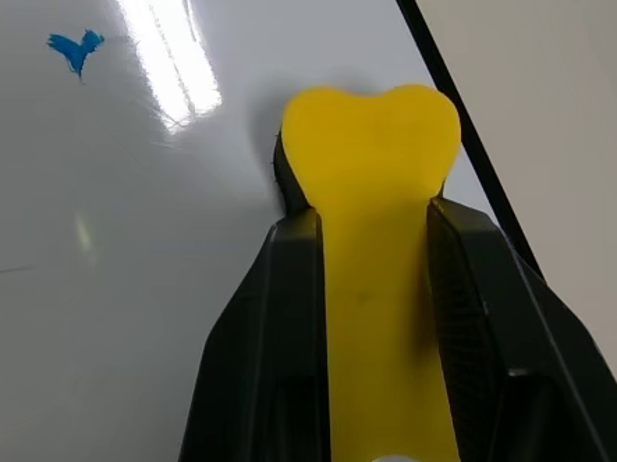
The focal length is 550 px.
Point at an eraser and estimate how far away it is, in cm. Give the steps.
Position in the image: (372, 203)
Opposite edges: (369, 94), (381, 456)
Apparent size = √((381 − 369)² + (456 − 94)²) = 362 px
Physical size ≈ 6.3 cm
Distance = focal length × physical size ÷ apparent size = 550 × 6.3 ÷ 362 = 9.6 cm
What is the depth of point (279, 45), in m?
0.115
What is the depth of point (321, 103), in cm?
10.2
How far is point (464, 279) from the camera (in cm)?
7.4
